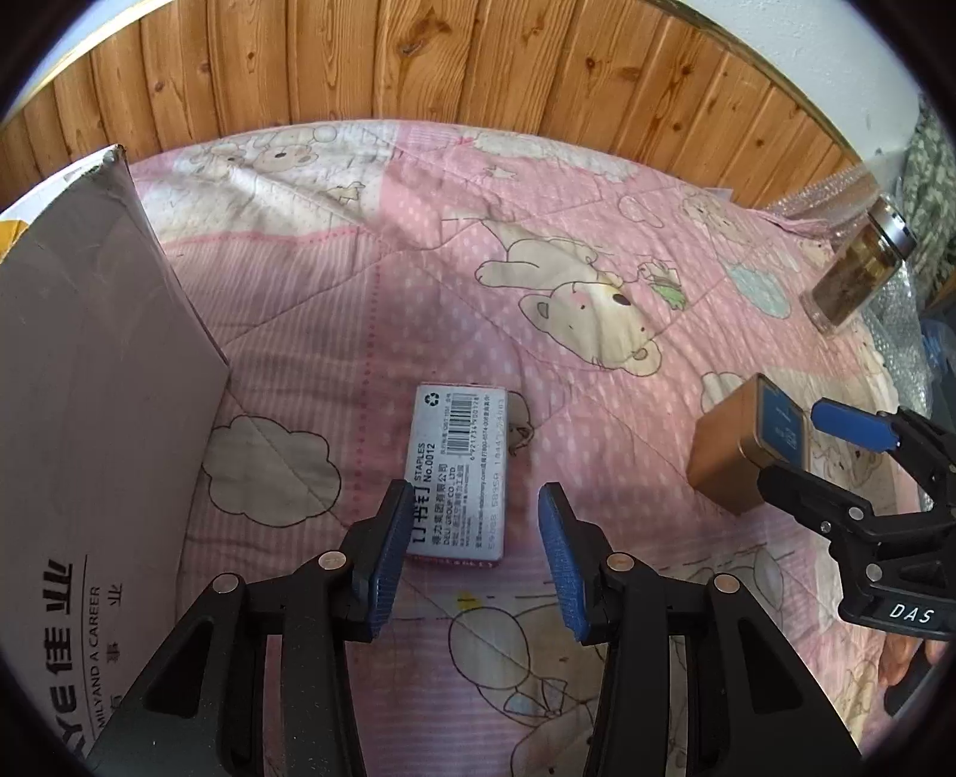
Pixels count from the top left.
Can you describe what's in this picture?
A black gripper with blue pads reaches over a small box of staples on a pink quilt with cartoon bears, with a large white box on the left and a second gripper, a copper-coloured container and a glass bottle on the right.

Does the width of the staple box located at x=460, y=473 exceed 8 cm? Write 1 for yes and 0 for no.
0

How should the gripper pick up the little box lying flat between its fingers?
Close the fingers gently on its two long sides so the thin cardboard isn't crushed, then lift it straight up.

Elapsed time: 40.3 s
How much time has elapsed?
40.3 s

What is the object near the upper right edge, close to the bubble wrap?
A glass bottle with a metallic lid

